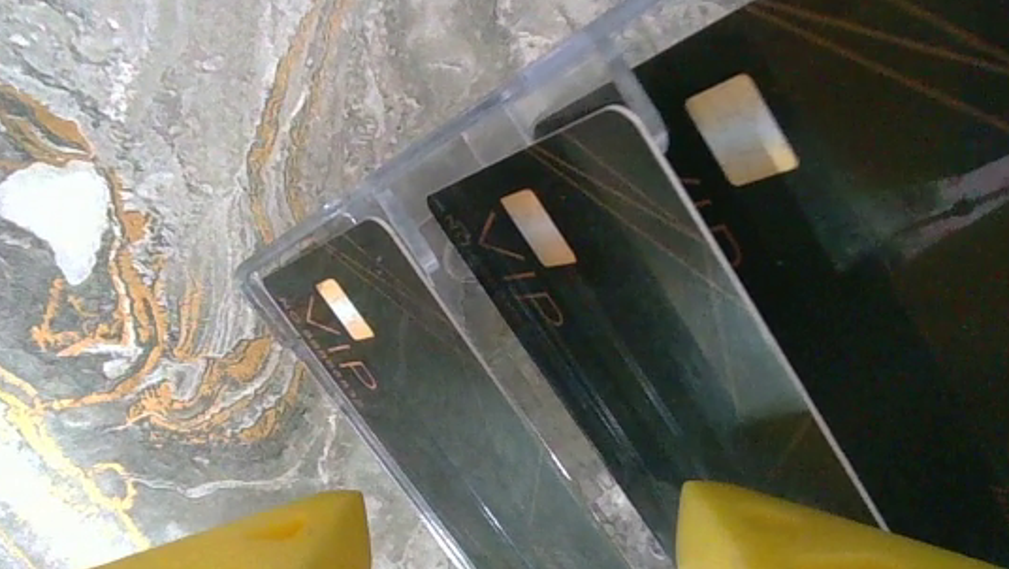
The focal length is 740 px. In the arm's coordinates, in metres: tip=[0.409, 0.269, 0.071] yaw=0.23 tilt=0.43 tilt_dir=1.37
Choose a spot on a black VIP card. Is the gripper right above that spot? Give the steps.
Black VIP card: at (420, 409)
Spot straight below the gripper: (509, 488)
Offset right in the picture: about -0.011 m
Offset up in the picture: about 0.009 m
Picture right, in the arm's axes = (cos(yaw), sin(yaw)) = (cos(0.23), sin(0.23)) = (0.974, 0.228)
Picture up, in the arm's axes = (-sin(yaw), cos(yaw)) = (-0.228, 0.974)
Move = offset right * picture right + offset up * picture up = -0.011 * (0.974, 0.228) + 0.009 * (-0.228, 0.974) = (-0.013, 0.006) m
Target = tip + move = (0.409, 0.269) + (-0.013, 0.006) = (0.396, 0.275) m
Distance to move = sqrt((-0.013)^2 + 0.006^2) = 0.014 m
Lined up (within 0.02 m)? 0.014 < 0.02, so yes
